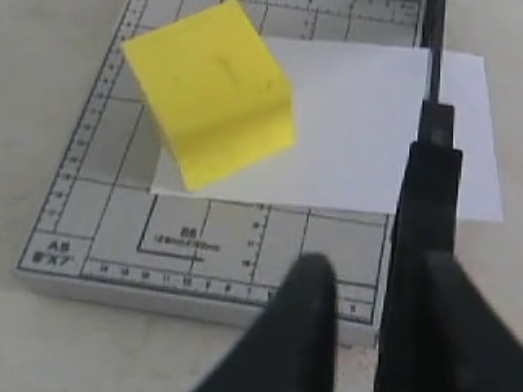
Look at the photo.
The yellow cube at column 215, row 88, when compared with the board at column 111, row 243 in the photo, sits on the right.
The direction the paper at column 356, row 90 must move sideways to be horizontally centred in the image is left.
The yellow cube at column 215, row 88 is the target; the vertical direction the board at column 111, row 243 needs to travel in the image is up.
